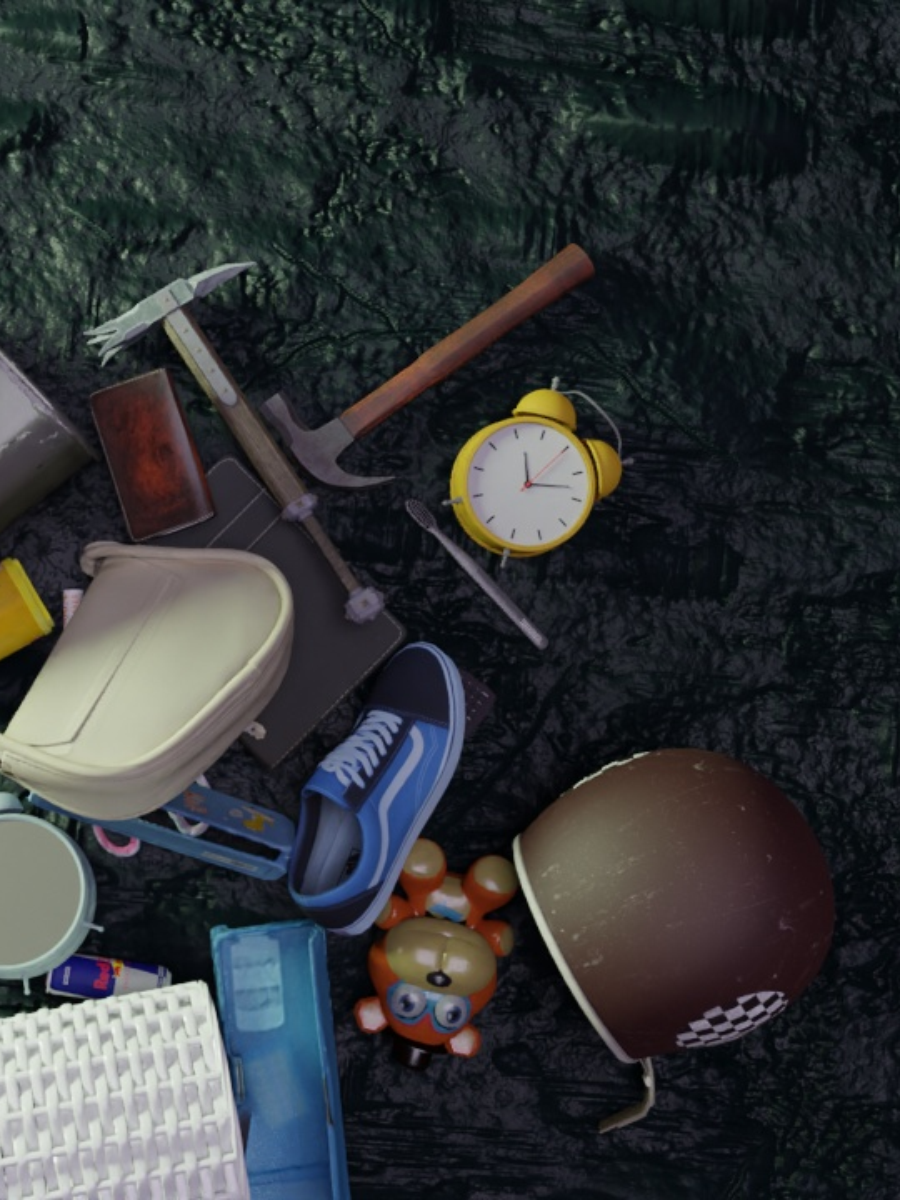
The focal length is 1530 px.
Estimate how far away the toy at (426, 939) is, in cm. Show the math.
Opposite edges: (489, 853), (417, 1068)
Physical span ≈ 17.7 cm
Span in pixels = √((489 − 417)² + (1068 − 853)²) = 227 px
Distance = focal length × physical span / span in pixels = 1530 × 17.7 / 227 = 119.3 cm
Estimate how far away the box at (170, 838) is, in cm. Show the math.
Opposite edges: (31, 795), (286, 875)
Physical span ≈ 20.6 cm
Span in pixels = √((286 − 31)² + (875 − 795)²) = 267 px
Distance = focal length × physical span / span in pixels = 1530 × 20.6 / 267 = 118.0 cm
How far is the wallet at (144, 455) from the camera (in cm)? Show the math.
Opposite edges: (128, 379), (176, 531)
Physical span ≈ 12.4 cm
Span in pixels = √((176 − 128)² + (531 − 379)²) = 159 px
Distance = focal length × physical span / span in pixels = 1530 × 12.4 / 159 = 119.3 cm
